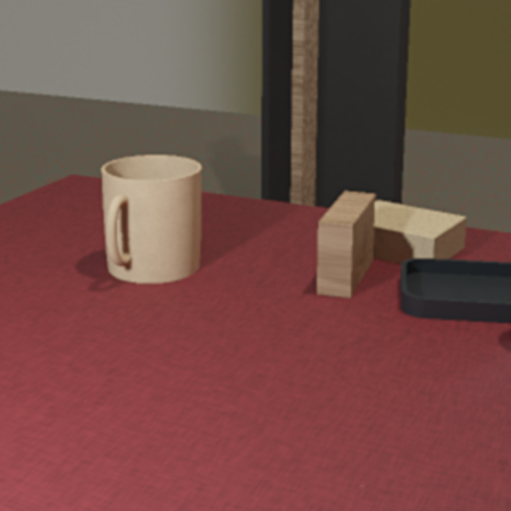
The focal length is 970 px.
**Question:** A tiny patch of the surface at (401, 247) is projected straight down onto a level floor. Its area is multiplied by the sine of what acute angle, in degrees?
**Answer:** 0 degrees.

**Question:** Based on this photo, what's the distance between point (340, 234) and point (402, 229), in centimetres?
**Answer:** 12.2 cm.

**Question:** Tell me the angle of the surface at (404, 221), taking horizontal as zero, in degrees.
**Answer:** 0 degrees.

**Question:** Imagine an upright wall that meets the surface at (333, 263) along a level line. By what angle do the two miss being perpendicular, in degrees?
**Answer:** 90 degrees.

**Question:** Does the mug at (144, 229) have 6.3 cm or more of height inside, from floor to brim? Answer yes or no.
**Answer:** Yes.

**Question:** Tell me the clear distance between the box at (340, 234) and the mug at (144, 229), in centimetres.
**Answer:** 13.0 cm.

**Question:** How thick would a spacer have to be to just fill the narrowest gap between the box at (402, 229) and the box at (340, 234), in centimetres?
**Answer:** 0.8 cm.

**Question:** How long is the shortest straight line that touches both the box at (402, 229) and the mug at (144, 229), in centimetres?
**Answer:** 15.5 cm.

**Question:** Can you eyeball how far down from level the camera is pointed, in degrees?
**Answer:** 20 degrees.

